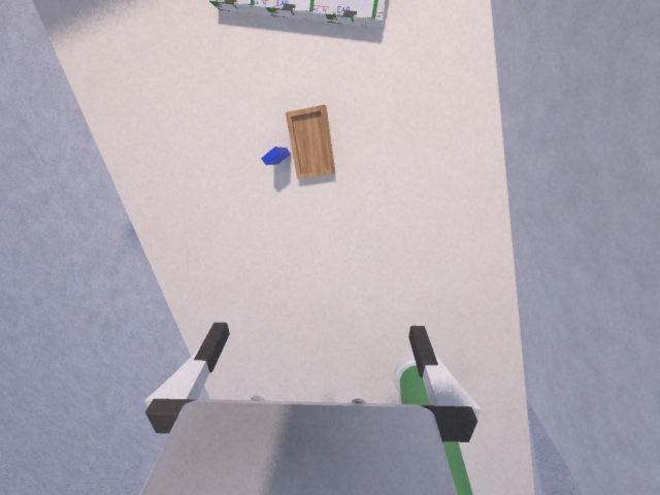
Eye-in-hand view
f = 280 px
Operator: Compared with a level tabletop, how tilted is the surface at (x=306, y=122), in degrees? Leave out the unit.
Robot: 0
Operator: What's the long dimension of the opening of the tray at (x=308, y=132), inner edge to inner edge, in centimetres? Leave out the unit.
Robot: 8.1
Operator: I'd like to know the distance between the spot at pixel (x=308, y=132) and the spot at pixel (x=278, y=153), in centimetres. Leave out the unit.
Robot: 6.3
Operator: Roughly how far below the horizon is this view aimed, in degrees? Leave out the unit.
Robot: 70
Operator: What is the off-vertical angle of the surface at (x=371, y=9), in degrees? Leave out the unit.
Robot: 90
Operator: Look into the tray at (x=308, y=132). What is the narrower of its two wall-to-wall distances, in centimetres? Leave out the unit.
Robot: 4.5
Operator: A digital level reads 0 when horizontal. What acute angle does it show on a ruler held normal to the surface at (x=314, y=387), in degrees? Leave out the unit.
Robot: 90
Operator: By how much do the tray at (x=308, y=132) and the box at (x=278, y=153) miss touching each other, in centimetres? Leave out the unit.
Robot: 0.6
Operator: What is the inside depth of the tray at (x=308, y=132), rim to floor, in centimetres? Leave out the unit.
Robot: 0.8
